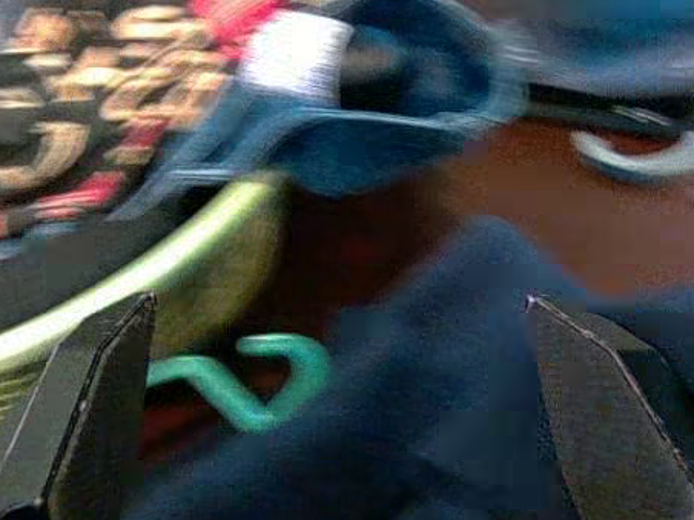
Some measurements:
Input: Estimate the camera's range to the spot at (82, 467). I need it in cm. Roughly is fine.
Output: 7
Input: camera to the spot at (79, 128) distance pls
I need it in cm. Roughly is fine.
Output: 25
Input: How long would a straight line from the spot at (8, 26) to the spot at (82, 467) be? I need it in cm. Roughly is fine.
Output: 31
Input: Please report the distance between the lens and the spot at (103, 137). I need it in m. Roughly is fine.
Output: 0.25
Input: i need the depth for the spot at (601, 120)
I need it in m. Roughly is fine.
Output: 0.34
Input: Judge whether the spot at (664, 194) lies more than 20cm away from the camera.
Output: Yes.
